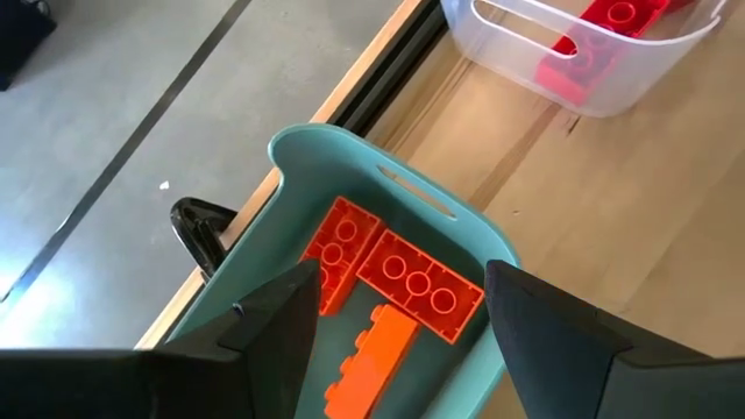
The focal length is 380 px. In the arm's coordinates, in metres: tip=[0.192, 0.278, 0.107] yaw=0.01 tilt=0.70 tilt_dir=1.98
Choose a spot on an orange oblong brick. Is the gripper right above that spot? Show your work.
Orange oblong brick: pixel (417, 283)
Going straight down, the gripper lands at: (454, 298)
Error right in the picture ≈ -0.020 m
Error up in the picture ≈ 0.009 m
Picture right, in the arm's axes = (cos(yaw), sin(yaw)) = (cos(0.01), sin(0.01)) = (1.000, 0.010)
Picture up, in the arm's axes = (-sin(yaw), cos(yaw)) = (-0.010, 1.000)
Move = error right · picture right + error up · picture up = -0.020 · (1.000, 0.010) + 0.009 · (-0.010, 1.000) = (-0.020, 0.009) m
New position = tip + move = (0.192, 0.278) + (-0.020, 0.009) = (0.172, 0.287) m
Distance to move = √((-0.020)² + 0.009²) = 0.022 m
Lined up (within 0.02 m)? 0.022 ≥ 0.02, so no
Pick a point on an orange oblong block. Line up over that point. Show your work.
Orange oblong block: pixel (368, 368)
Going straight down, the gripper lands at: (454, 298)
Error right in the picture ≈ -0.045 m
Error up in the picture ≈ -0.035 m
Picture right, in the arm's axes = (cos(yaw), sin(yaw)) = (cos(0.01), sin(0.01)) = (1.000, 0.010)
Picture up, in the arm's axes = (-sin(yaw), cos(yaw)) = (-0.010, 1.000)
Move = error right · picture right + error up · picture up = -0.045 · (1.000, 0.010) + (-0.035) · (-0.010, 1.000) = (-0.045, -0.035) m
New position = tip + move = (0.192, 0.278) + (-0.045, -0.035) = (0.147, 0.243) m
Distance to move = √((-0.045)² + (-0.035)²) = 0.057 m
Lined up to begin with (within 0.02 m)? 0.057 ≥ 0.02, so no
